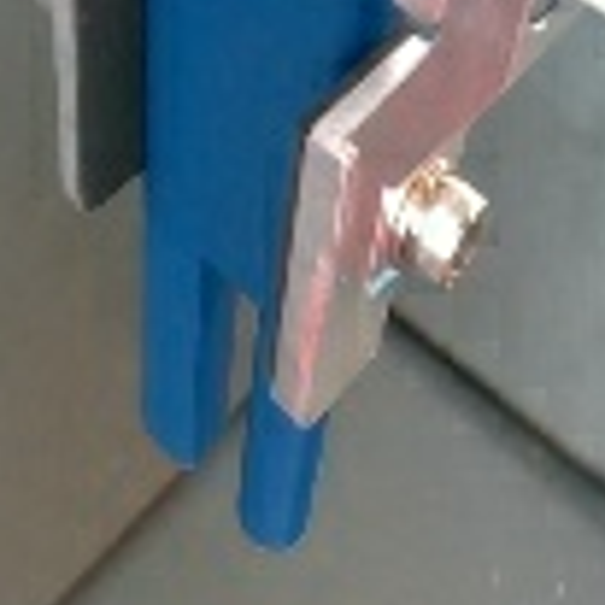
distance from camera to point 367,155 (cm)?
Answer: About 11.4 cm
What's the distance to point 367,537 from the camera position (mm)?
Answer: About 367 mm
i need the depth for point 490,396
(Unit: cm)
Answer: About 41.0 cm
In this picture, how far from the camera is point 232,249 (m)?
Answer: About 0.154 m
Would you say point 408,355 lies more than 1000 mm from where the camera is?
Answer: No
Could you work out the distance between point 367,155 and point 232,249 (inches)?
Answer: About 1.8 in
